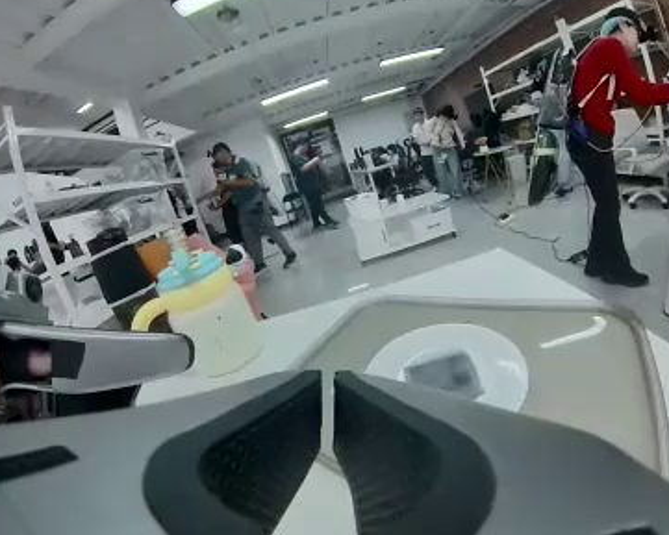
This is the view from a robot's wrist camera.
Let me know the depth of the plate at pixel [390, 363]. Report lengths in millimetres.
298 millimetres
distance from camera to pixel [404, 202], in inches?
108.6 inches
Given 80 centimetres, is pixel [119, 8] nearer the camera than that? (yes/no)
no
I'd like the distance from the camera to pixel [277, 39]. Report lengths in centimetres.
284.0 centimetres
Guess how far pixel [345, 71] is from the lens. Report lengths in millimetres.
4289 millimetres
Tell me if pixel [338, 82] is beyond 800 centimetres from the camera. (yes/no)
no
